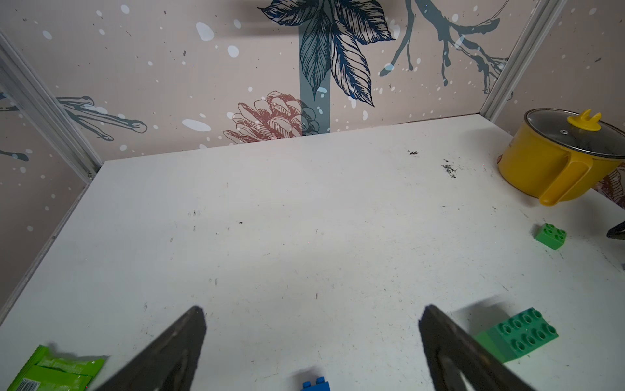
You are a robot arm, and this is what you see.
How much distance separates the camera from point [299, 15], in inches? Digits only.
19.1

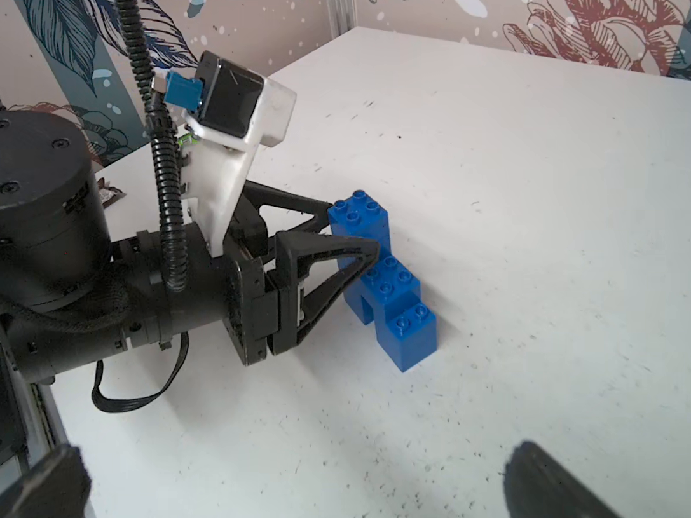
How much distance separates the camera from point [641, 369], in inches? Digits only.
12.3

